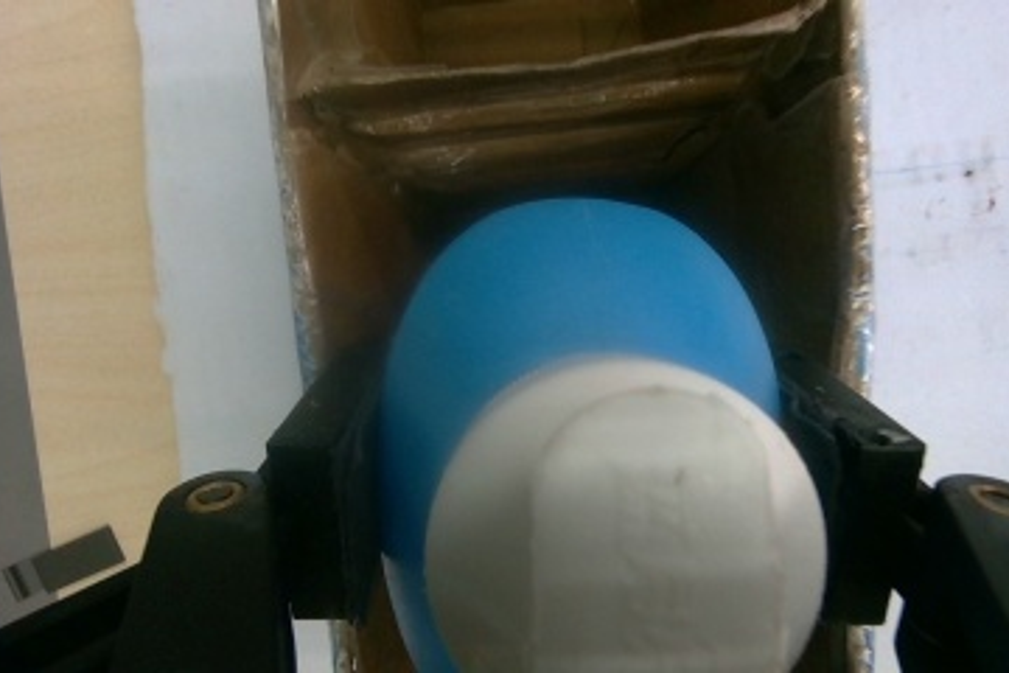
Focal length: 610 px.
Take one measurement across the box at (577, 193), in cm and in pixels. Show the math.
Physical size ≈ 10.5 cm
Opposite edges: (284, 193), (867, 193)
Size in the image = 867 - 284 = 583 px
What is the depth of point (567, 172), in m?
0.190
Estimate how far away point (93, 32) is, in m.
0.294
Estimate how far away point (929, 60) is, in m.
0.266
